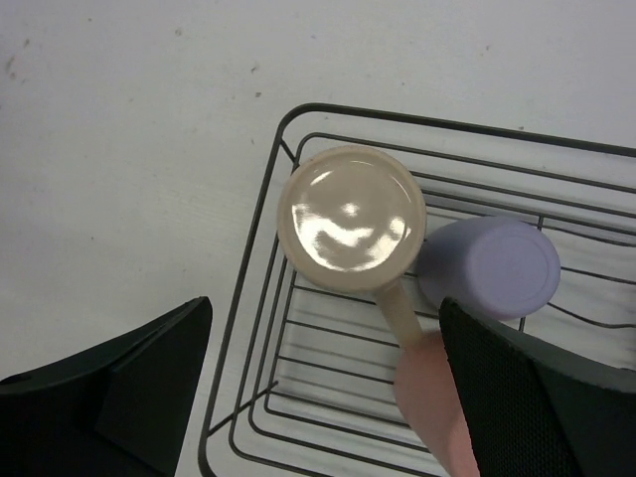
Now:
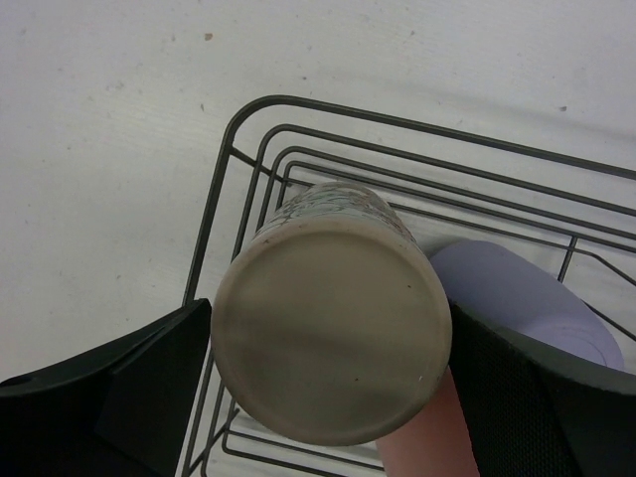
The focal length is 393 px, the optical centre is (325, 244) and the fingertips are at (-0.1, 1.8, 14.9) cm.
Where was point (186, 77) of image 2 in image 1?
[241, 122]
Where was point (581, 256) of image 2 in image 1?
[550, 231]
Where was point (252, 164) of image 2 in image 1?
[293, 160]
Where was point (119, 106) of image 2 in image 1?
[192, 144]
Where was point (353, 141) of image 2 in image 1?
[367, 142]
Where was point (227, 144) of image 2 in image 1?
[277, 137]
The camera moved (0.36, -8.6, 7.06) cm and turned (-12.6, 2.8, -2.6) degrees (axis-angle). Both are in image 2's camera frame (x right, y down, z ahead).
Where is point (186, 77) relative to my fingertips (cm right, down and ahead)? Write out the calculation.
Same point in image 1: (241, 122)
Lens distortion: small
Corrected for the turn = (241, 122) rotated by (12.6, -2.8, 2.6) degrees = (219, 11)
Disparity in y = 11 − 77 = -66 px
Pixels from centre = 11 − 244 = -233 px
Depth = (focal length × move down − pixels from centre × move ahead) ÷ disparity = (393 × (-8.6) − (-233) × 7.06) ÷ (-66) = (-3379.8 − (-1644.98)) ÷ (-66) = -1734.82 ÷ (-66) = 26.3 cm
Right of the camera ≈ -9.5 cm
Down from the camera ≈ -11.4 cm
Offset = (right, down, depth) − fingertips = (-9.5, -11.4, 26.3) − (-0.1, 1.8, 14.9) = (-9.4, -13.2, 11.4) cm
Is that point where the fingertips would close? no
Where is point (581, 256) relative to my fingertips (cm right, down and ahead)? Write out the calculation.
Same point in image 1: (550, 231)
Lens distortion: small
Corrected for the turn = (550, 231) rotated by (12.6, -2.8, 2.6) degrees = (533, 154)
Disparity in y = 154 − 256 = -102 px
Pixels from centre = 154 − 244 = -90 px
Depth = (focal length × move down − pixels from centre × move ahead) ÷ disparity = (393 × (-8.6) − (-90) × 7.06) ÷ (-102) = (-3379.8 − (-635.4)) ÷ (-102) = -2744.4 ÷ (-102) = 26.9 cm
Right of the camera ≈ 17.8 cm
Down from the camera ≈ 0.8 cm
Offset = (right, down, depth) − fingertips = (17.8, 0.8, 26.9) − (-0.1, 1.8, 14.9) = (17.9, -1.0, 12.0) cm
Is that point where the fingertips would close? no
